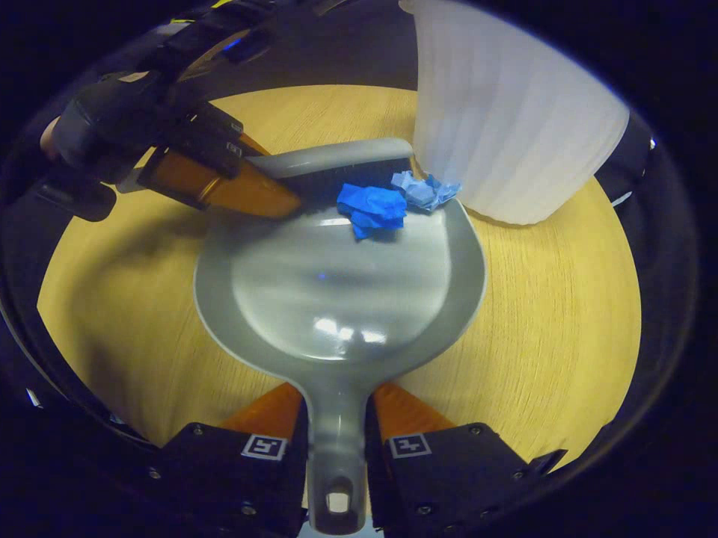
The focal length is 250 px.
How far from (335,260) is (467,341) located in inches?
4.63

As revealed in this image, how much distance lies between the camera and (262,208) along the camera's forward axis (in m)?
0.149

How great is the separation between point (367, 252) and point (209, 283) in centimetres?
11.6

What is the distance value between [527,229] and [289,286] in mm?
227

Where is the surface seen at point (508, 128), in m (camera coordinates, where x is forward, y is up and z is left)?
(0.093, 0.090, -0.087)

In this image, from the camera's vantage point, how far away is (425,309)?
0.159m

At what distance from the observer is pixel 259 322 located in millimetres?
154

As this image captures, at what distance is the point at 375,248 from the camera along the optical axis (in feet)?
0.578

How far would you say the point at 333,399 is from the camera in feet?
0.362

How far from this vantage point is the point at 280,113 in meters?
0.289

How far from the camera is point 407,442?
0.210 feet

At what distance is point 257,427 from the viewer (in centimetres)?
7.4

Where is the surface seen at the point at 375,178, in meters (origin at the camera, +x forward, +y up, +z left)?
(0.179, 0.082, -0.015)

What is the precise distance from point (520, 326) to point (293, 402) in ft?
0.570

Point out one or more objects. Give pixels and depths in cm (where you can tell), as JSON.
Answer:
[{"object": "white ribbed garbage bin", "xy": [508, 119]}, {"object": "dark blue wad", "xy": [372, 209], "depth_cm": 15.6}, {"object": "dustpan", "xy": [336, 291], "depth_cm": 16.5}, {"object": "broom", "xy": [344, 161], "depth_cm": 14.7}, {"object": "paler blue wad", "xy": [424, 190], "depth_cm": 16.8}]
